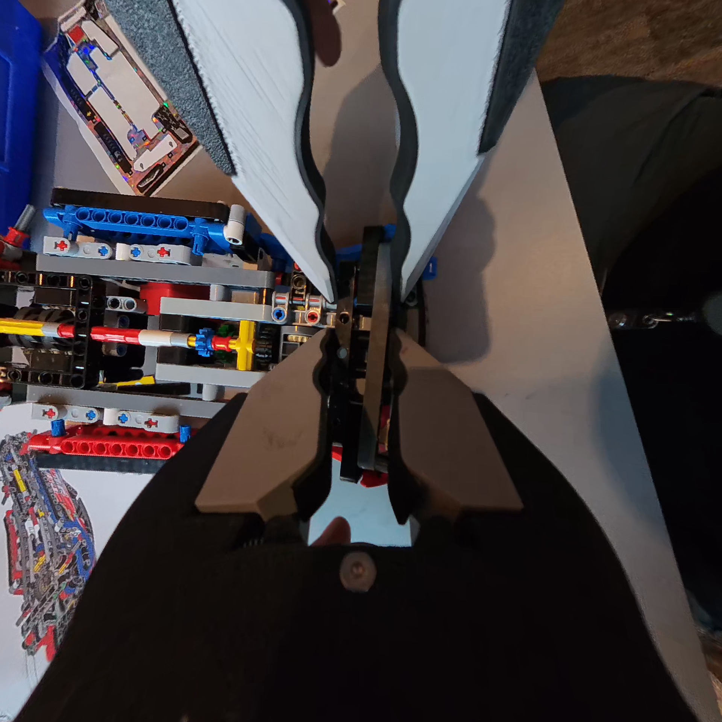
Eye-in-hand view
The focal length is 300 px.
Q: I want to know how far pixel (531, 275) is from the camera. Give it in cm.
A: 17.8 centimetres
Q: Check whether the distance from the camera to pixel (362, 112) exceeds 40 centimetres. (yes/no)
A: No
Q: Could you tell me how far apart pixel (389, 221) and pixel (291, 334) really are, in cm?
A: 10.3 centimetres
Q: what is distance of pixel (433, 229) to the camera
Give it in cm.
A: 10.2 centimetres
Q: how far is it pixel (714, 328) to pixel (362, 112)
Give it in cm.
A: 23.6 centimetres
